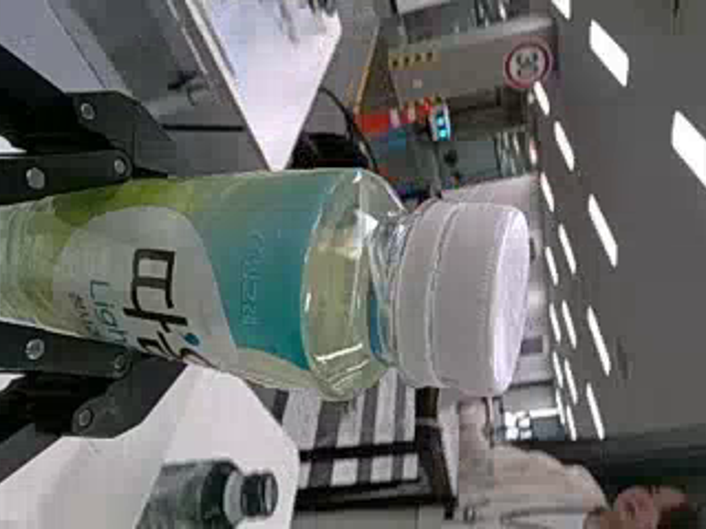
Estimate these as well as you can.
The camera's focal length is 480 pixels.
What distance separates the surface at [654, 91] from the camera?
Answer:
Maybe 145.0 inches.
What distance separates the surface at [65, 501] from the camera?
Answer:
Maybe 14.8 inches.
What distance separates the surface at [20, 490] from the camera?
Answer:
Maybe 14.1 inches.
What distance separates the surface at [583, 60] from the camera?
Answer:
Maybe 213.8 inches.
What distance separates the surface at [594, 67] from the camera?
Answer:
Maybe 200.6 inches.
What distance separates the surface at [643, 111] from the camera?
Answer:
Maybe 156.5 inches.
